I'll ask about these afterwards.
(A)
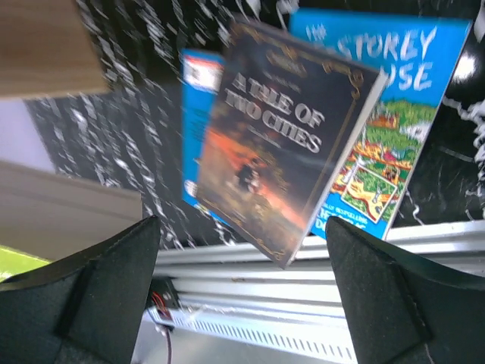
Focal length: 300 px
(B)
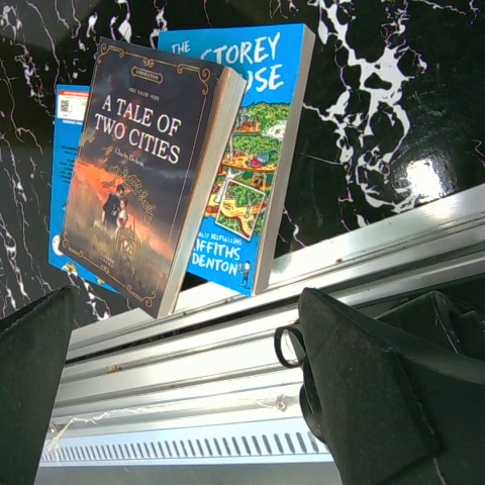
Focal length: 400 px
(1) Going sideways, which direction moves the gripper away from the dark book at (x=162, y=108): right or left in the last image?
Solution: right
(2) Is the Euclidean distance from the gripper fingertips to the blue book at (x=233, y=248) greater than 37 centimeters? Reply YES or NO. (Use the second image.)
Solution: NO
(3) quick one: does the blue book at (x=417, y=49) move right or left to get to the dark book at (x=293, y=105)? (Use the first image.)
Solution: left
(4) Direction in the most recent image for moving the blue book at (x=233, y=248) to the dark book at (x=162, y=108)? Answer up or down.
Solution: up
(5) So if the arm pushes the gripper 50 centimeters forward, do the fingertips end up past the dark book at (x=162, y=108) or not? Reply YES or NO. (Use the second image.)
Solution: YES
